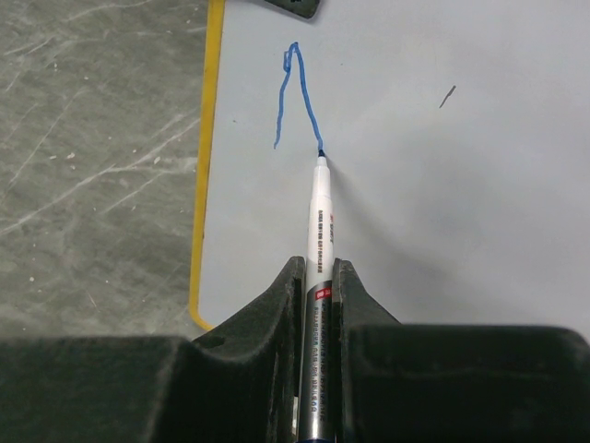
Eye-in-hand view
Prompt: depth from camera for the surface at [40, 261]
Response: That's 0.331 m.

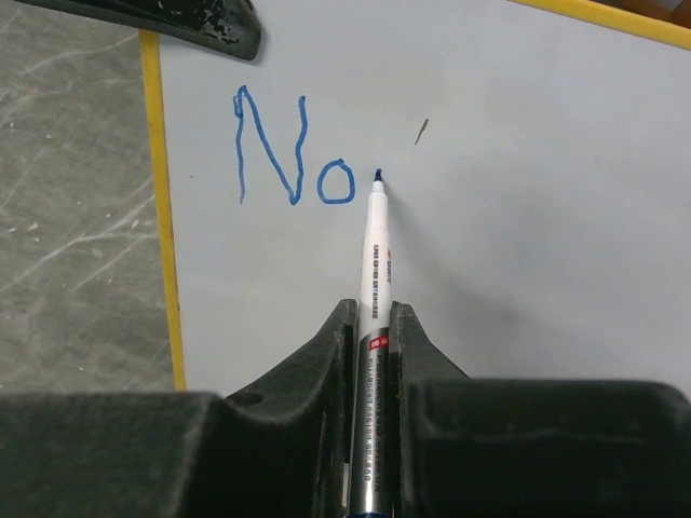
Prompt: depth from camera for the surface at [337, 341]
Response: That's 0.112 m.

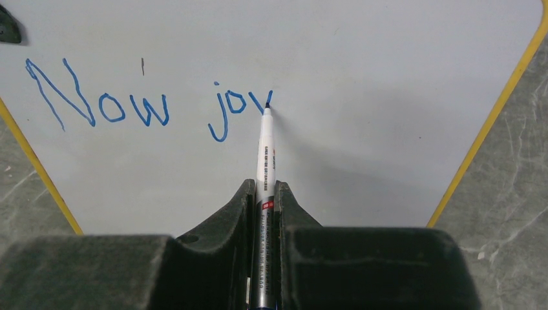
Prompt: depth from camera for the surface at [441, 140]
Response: That's 0.213 m.

